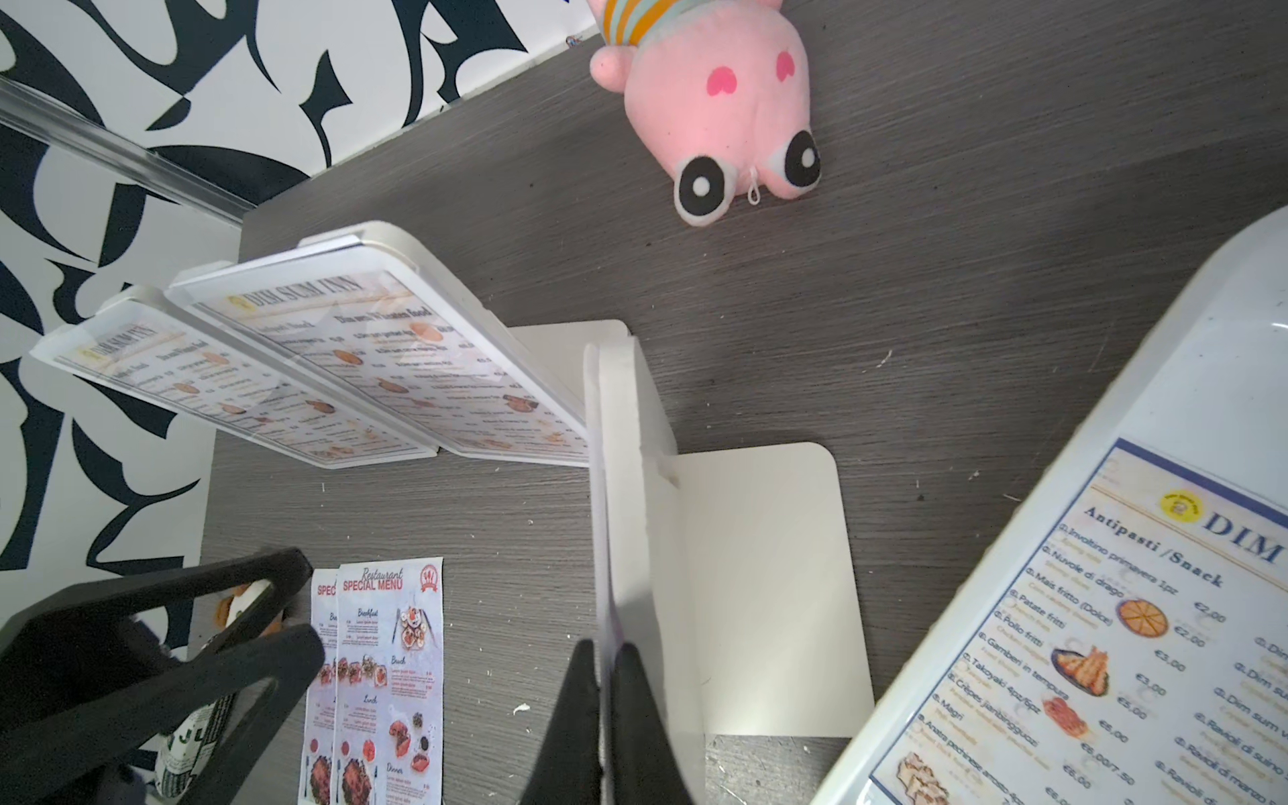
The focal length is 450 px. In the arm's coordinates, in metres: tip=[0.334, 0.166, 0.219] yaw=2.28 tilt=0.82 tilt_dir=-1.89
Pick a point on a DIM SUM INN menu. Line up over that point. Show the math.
DIM SUM INN menu: pixel (1111, 691)
Spot straight below the gripper: (784, 565)
Error right in the picture ≈ 0.134 m
Error up in the picture ≈ -0.042 m
Picture right, in the arm's axes = (cos(yaw), sin(yaw)) = (cos(2.28), sin(2.28)) = (-0.651, 0.759)
Picture up, in the arm's axes = (-sin(yaw), cos(yaw)) = (-0.759, -0.651)
Move = error right × picture right + error up × picture up = 0.134 × (-0.651, 0.759) + (-0.042) × (-0.759, -0.651) = (-0.055, 0.129) m
Target = tip + move = (0.334, 0.166) + (-0.055, 0.129) = (0.279, 0.295) m
Length of the move = √((-0.055)² + 0.129²) = 0.140 m
Lined up before the move (within 0.02 m)? 0.140 ≥ 0.02, so no
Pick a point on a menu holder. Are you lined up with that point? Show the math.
Menu holder: pixel (141, 347)
Spot straight below the gripper: (784, 565)
Error right in the picture ≈ -0.336 m
Error up in the picture ≈ 0.118 m
Picture right, in the arm's axes = (cos(yaw), sin(yaw)) = (cos(2.28), sin(2.28)) = (-0.651, 0.759)
Picture up, in the arm's axes = (-sin(yaw), cos(yaw)) = (-0.759, -0.651)
Move = error right × picture right + error up × picture up = -0.336 × (-0.651, 0.759) + 0.118 × (-0.759, -0.651) = (0.129, -0.332) m
Target = tip + move = (0.334, 0.166) + (0.129, -0.332) = (0.463, -0.166) m
Length of the move = √(0.129² + (-0.332)²) = 0.356 m
Lined up (within 0.02 m)? 0.356 ≥ 0.02, so no
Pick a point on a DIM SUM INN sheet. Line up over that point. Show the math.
DIM SUM INN sheet: pixel (351, 323)
Spot straight below the gripper: (784, 565)
Error right in the picture ≈ -0.147 m
Error up in the picture ≈ 0.105 m
Picture right, in the arm's axes = (cos(yaw), sin(yaw)) = (cos(2.28), sin(2.28)) = (-0.651, 0.759)
Picture up, in the arm's axes = (-sin(yaw), cos(yaw)) = (-0.759, -0.651)
Move = error right × picture right + error up × picture up = -0.147 × (-0.651, 0.759) + 0.105 × (-0.759, -0.651) = (0.016, -0.180) m
Target = tip + move = (0.334, 0.166) + (0.016, -0.180) = (0.350, -0.014) m
Length of the move = √(0.016² + (-0.180)²) = 0.181 m
Lined up before the move (within 0.02 m)? 0.181 ≥ 0.02, so no
